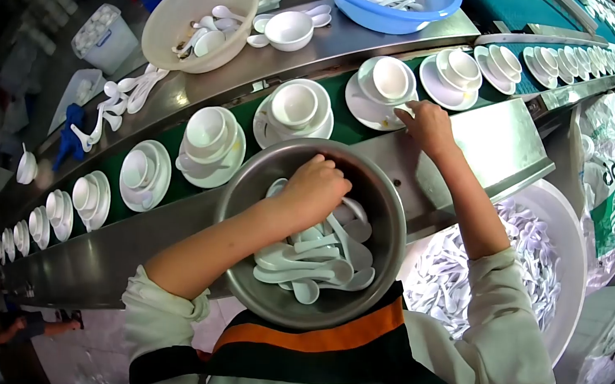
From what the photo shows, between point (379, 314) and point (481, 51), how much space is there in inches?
25.01

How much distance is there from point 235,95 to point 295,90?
0.152 m

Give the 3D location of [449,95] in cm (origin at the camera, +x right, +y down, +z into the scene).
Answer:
(30.3, -20.4, 45.7)

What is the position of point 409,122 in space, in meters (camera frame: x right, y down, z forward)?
(0.168, -0.114, 0.387)

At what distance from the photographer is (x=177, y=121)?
51.0cm

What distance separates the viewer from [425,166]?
410 millimetres

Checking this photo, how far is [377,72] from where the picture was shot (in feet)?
1.343

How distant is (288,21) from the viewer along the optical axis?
452 mm

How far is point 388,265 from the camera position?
305 mm

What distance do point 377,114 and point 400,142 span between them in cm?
7.1

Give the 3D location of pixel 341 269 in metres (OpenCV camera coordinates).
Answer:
(0.047, 0.107, 0.341)

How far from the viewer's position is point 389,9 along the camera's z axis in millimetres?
390

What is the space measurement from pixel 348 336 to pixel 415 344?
7.4 centimetres

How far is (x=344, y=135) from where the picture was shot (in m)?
0.488

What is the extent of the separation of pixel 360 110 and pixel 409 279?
574 mm

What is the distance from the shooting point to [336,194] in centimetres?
29.8

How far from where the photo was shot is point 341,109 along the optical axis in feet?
1.628
